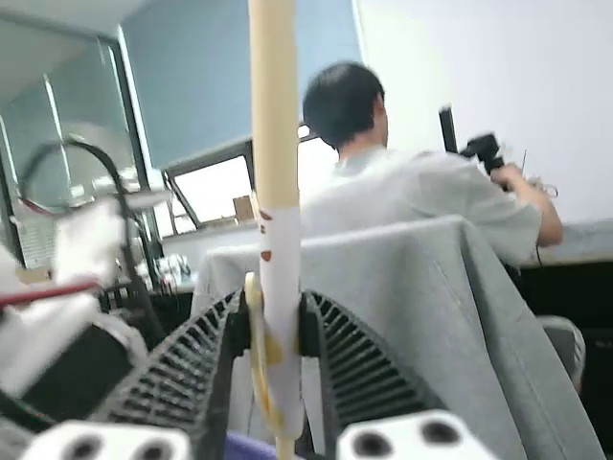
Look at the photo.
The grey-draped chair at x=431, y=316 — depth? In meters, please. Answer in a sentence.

Measured from the camera, the grey-draped chair at x=431, y=316 is 0.524 m away.

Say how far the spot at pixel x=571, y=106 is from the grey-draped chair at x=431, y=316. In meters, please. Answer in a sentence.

In the real scene, the spot at pixel x=571, y=106 and the grey-draped chair at x=431, y=316 are separated by 1.562 m, point to point.

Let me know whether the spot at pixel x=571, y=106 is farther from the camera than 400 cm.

No.

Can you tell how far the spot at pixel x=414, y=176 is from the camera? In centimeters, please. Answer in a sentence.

The estimated depth of the spot at pixel x=414, y=176 from the camera is 67.2 cm.

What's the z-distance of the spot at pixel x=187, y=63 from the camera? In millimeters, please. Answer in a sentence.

The spot at pixel x=187, y=63 sits 2911 mm from the camera.

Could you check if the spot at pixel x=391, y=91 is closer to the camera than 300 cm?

Yes.

